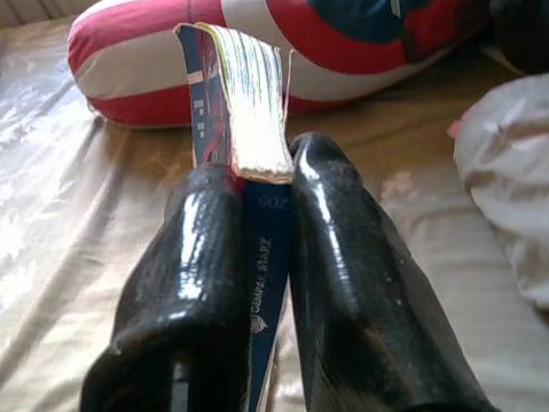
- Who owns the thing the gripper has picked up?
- I can't tell from a photo who owns it.
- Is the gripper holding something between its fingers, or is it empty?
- It is holding something between its two fingers.
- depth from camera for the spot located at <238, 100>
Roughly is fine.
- 0.10 m
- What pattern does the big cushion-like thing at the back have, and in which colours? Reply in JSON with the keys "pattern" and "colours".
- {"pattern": "stripes", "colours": ["red", "white"]}
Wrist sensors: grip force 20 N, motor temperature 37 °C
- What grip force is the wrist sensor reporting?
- 20 N
